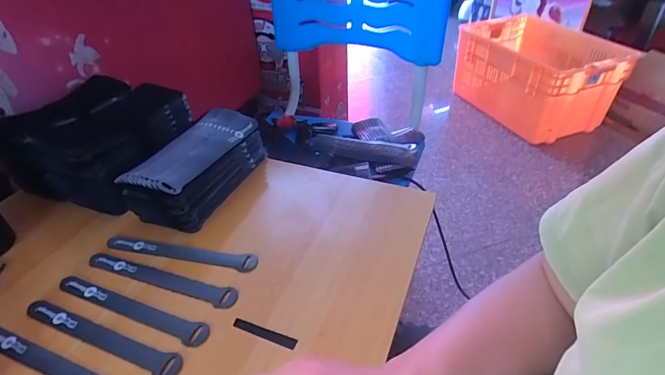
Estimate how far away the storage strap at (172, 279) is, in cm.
45.3
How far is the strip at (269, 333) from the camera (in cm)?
39.1
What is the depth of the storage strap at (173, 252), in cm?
48.1
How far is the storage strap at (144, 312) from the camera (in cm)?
42.3
